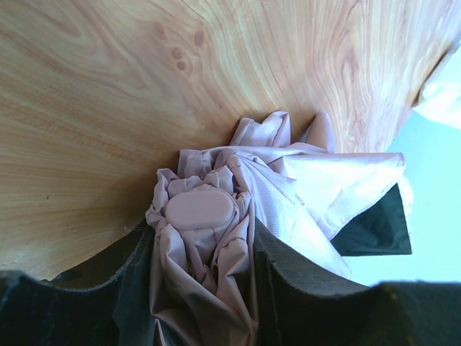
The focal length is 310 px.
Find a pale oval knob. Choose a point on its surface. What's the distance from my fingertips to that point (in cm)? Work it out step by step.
Where the fingertips would meet: pixel (200, 212), depth ≈ 14.9 cm
Pale oval knob: pixel (199, 209), depth ≈ 11.1 cm
Forward = object depth - fingertip depth = 11.1 - 14.9 = -3.8 cm
Right of the fingertips ≈ 0.0 cm
Down from the fingertips ≈ -0.6 cm
Distance = √(forward² + right² + down²) = √((-3.8)² + 0.0² + (-0.6)²) = 3.8 cm
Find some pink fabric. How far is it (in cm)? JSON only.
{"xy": [294, 185], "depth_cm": 15.3}
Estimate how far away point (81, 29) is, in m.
0.079
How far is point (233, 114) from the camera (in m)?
0.153
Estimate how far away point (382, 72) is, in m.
0.313
